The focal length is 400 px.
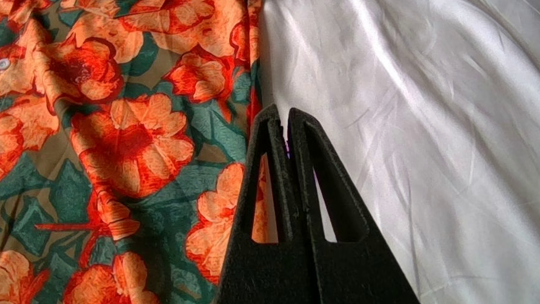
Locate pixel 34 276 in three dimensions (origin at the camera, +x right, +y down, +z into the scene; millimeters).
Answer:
(-163, 86, 270)

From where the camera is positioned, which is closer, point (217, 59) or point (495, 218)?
point (495, 218)

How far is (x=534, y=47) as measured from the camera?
377 millimetres

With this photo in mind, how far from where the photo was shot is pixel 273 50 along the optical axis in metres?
0.38

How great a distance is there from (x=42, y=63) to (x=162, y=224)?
198 millimetres

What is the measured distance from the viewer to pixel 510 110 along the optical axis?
1.102ft

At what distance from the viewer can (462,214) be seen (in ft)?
0.96

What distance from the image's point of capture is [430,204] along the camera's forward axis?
29.5cm

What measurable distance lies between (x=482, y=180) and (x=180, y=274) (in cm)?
22.9

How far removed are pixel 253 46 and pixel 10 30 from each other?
25.2 cm

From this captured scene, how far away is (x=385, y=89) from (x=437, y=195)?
0.10m

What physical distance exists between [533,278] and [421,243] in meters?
0.07

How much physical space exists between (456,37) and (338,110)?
146 mm

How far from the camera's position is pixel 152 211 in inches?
11.54

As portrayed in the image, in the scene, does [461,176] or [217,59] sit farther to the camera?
[217,59]

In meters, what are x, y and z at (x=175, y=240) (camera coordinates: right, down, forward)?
(-0.068, 0.063, 0.282)

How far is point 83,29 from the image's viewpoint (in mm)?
388

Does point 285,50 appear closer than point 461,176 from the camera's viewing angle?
No

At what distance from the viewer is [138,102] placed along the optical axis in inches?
13.60

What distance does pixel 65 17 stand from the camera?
397mm

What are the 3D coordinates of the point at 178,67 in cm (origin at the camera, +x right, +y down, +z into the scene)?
(-8.5, -7.8, 36.0)
